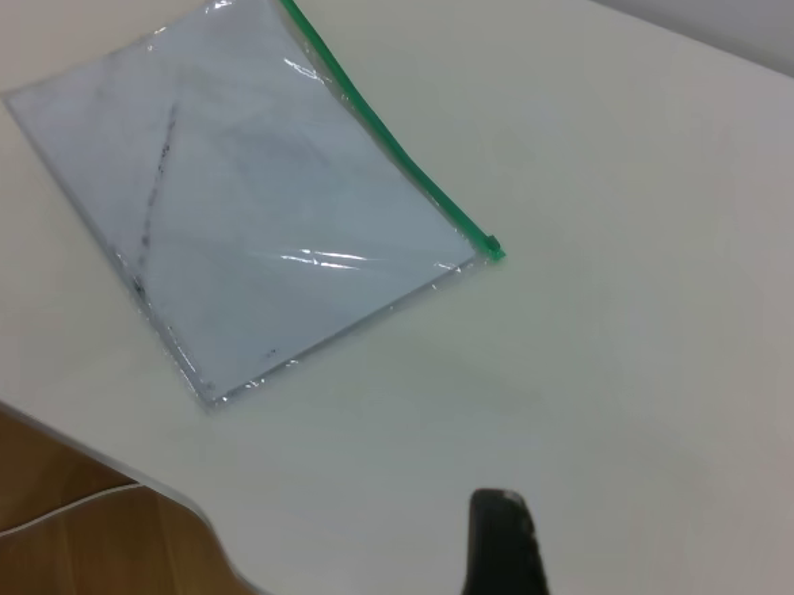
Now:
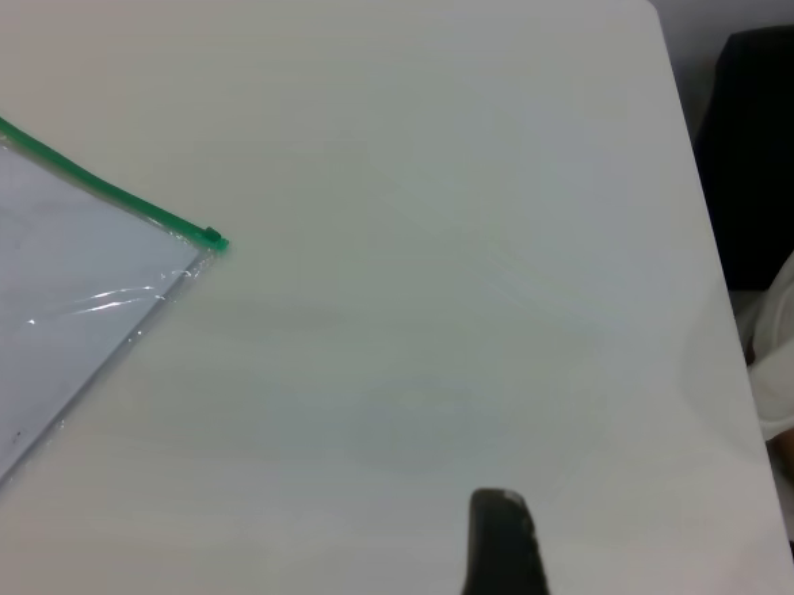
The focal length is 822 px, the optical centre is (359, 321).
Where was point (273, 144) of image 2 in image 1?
[577, 181]
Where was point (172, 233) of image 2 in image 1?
[457, 230]
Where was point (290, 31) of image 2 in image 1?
[631, 83]
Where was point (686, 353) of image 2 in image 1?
out of view
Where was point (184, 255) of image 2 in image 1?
[461, 252]
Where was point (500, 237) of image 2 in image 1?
[774, 348]
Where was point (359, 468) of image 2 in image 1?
[555, 508]
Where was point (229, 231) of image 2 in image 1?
[509, 245]
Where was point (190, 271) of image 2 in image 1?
[461, 268]
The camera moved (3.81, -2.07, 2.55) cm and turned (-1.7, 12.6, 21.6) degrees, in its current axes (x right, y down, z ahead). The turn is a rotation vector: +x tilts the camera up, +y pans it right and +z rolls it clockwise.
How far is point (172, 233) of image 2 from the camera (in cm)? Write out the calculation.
In image 1: (457, 230)
Lens distortion: small
Corrected for the turn = (457, 230) rotated by (1.7, -12.6, -21.6) degrees = (234, 209)
Disparity in x = 234 - 172 = 62 px
Pixels from centre = 234 - 359 = -125 px
Depth = (focal length * move right - pixels from centre * move ahead) / disparity = (822 * 3.81 - (-125) * 2.55) / 62 = (3131.82 - (-318.75)) / 62 = 3450.57 / 62 = 55.7 cm
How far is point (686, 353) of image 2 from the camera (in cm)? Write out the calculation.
In image 1: out of view, so can't triangulate
Depth ≈ 54.8 cm
